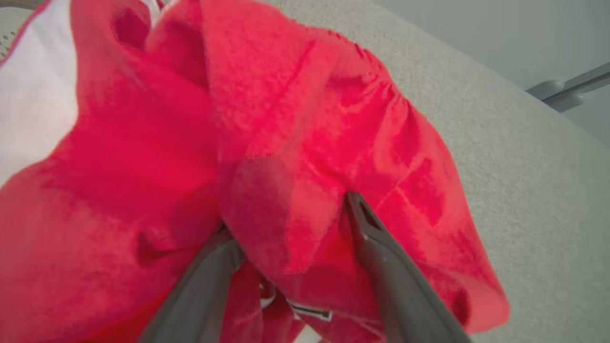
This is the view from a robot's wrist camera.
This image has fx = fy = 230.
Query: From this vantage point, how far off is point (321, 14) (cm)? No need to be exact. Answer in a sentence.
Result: That's 18 cm.
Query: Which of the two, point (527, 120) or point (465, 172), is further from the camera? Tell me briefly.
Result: Farther: point (527, 120)
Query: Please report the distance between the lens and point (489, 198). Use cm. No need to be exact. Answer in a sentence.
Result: It's roughly 19 cm from the lens.
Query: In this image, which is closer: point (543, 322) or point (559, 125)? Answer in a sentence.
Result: Point (543, 322) is closer.
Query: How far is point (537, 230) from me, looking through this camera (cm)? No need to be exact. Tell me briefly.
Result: Approximately 20 cm.
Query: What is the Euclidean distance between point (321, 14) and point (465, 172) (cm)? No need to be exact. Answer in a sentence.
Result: My estimate is 17 cm.
